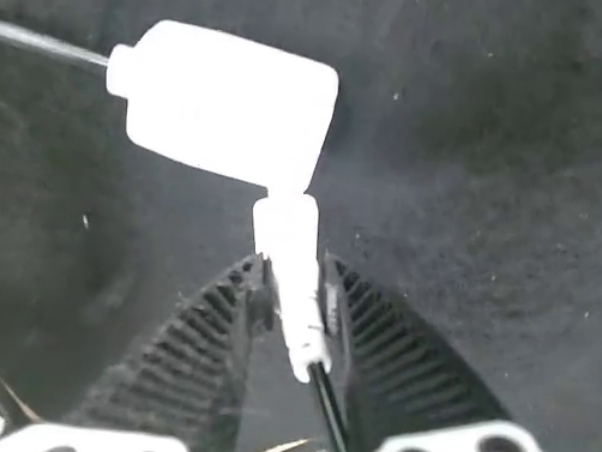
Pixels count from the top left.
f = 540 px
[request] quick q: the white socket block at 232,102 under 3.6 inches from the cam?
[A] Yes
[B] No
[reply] B
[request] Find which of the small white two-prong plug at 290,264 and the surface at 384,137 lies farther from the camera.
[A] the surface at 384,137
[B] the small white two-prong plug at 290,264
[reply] A
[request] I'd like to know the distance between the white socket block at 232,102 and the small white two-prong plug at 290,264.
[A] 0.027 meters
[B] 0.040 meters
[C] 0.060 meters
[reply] B
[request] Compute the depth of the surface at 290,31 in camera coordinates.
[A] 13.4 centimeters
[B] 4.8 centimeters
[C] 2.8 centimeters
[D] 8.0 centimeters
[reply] A
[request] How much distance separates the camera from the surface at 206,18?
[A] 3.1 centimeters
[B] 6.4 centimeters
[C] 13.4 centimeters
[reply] C
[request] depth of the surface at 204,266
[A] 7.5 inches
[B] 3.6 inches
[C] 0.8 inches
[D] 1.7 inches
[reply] A
